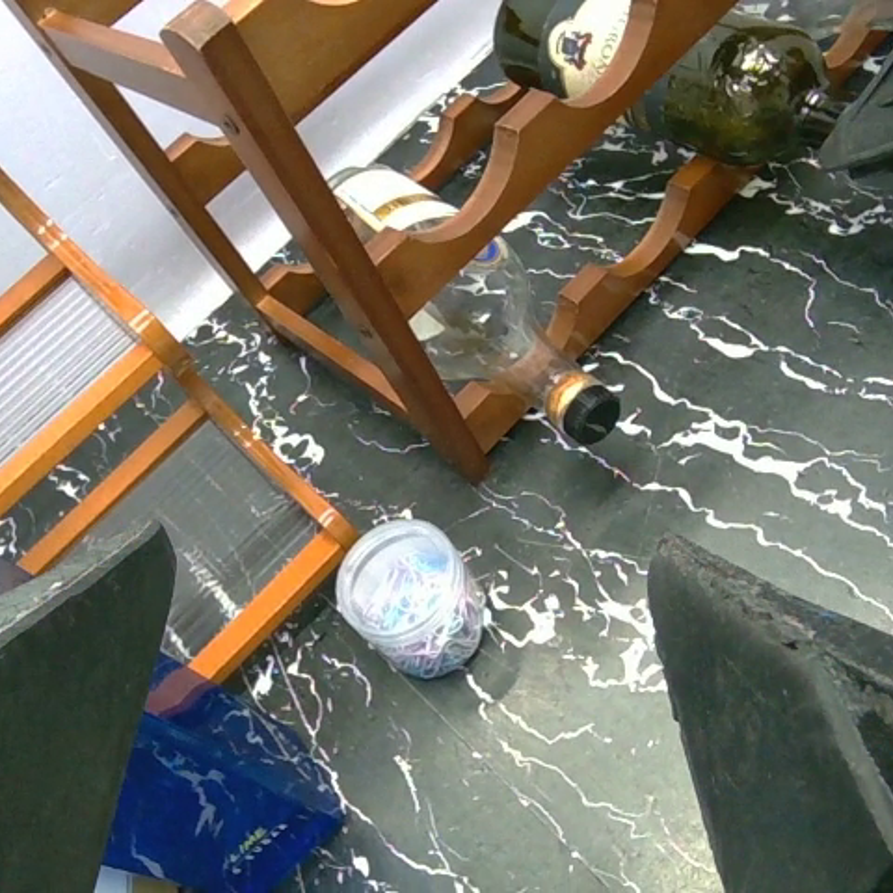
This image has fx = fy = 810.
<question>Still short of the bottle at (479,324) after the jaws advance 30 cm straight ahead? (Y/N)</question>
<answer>N</answer>
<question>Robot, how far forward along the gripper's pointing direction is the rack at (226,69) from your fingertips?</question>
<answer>176 mm</answer>
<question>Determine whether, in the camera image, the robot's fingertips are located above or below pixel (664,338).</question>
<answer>below</answer>
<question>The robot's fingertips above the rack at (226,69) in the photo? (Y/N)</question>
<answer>N</answer>
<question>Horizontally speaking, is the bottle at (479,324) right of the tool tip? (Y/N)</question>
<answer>Y</answer>
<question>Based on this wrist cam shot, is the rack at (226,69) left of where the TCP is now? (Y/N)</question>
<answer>Y</answer>
